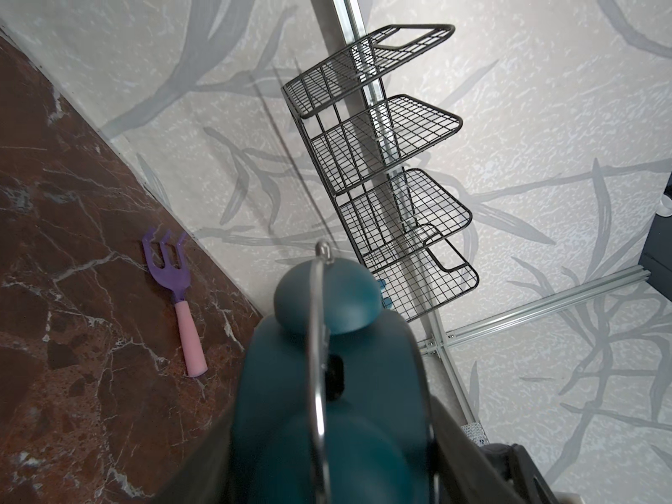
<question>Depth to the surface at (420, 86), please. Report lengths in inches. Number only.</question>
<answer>17.9</answer>
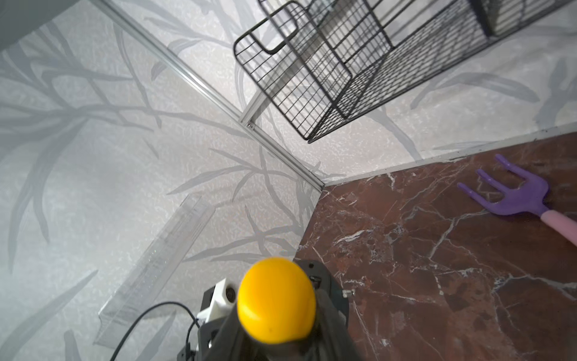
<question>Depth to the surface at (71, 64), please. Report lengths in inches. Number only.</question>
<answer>21.7</answer>
